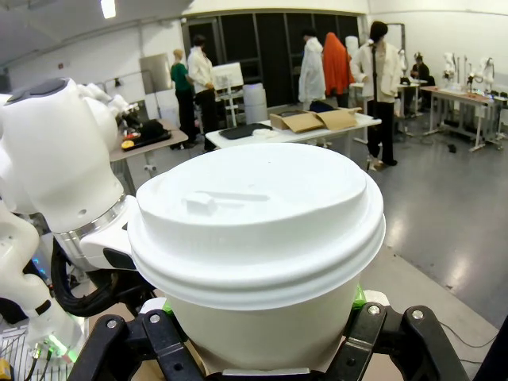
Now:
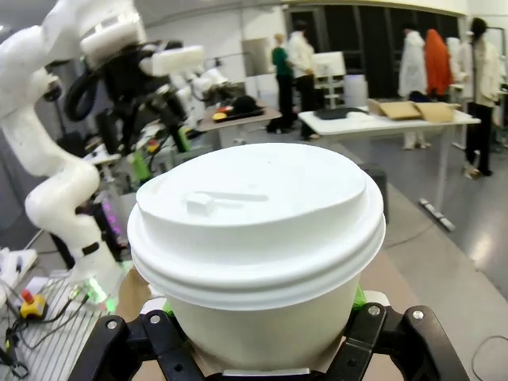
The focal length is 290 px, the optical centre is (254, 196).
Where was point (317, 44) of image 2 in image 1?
[216, 56]
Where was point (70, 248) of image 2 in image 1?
[23, 310]
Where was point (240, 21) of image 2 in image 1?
[140, 39]
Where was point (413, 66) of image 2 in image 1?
[312, 71]
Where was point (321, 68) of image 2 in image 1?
[220, 80]
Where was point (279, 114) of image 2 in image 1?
[186, 136]
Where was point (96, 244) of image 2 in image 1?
[48, 302]
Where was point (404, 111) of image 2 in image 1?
[306, 123]
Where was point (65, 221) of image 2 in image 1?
[14, 284]
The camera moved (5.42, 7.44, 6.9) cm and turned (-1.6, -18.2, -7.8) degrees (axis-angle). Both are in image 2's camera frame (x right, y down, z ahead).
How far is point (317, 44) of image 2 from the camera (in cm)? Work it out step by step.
Same point in image 1: (216, 56)
Lens distortion: too large to triangulate
Depth by eye ≈ 566.4 cm
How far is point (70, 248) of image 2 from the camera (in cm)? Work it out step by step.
Same point in image 1: (23, 310)
Lens distortion: too large to triangulate
Depth by eye ≈ 69.1 cm
